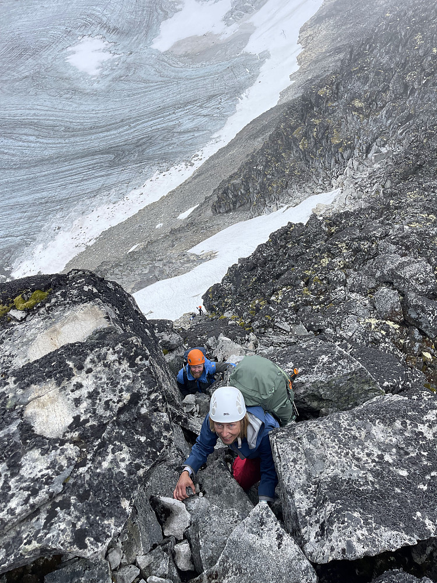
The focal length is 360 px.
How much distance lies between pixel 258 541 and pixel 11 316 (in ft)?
16.4

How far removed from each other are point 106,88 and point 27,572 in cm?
8358

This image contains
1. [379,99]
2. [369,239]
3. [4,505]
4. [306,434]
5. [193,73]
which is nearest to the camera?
[4,505]

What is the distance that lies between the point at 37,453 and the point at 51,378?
3.23 ft

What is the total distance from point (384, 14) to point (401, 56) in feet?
69.4

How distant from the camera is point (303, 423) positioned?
4.57 metres

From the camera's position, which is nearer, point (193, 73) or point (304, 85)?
point (304, 85)

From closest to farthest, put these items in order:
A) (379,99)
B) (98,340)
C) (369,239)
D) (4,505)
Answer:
(4,505) < (98,340) < (369,239) < (379,99)

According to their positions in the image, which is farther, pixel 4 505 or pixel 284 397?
pixel 284 397

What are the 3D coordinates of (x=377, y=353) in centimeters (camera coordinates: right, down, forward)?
(306, 118, 701)

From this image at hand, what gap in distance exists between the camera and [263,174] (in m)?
36.2

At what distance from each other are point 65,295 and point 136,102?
73305 mm

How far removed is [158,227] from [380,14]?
46.0 metres

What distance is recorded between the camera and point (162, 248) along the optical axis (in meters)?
34.8

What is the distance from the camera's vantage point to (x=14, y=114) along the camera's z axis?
69000 mm

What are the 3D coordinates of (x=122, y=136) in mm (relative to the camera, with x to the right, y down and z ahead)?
(-16639, -26793, 62906)

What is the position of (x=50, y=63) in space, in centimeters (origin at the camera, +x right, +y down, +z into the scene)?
(-3573, -4837, 7750)

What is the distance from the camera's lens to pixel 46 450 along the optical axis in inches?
161

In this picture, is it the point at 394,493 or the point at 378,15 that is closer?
the point at 394,493

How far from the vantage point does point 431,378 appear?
22.6 ft

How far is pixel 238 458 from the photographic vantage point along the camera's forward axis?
523cm

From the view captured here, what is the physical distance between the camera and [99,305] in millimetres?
5969

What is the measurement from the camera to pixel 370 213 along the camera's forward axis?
1477 cm
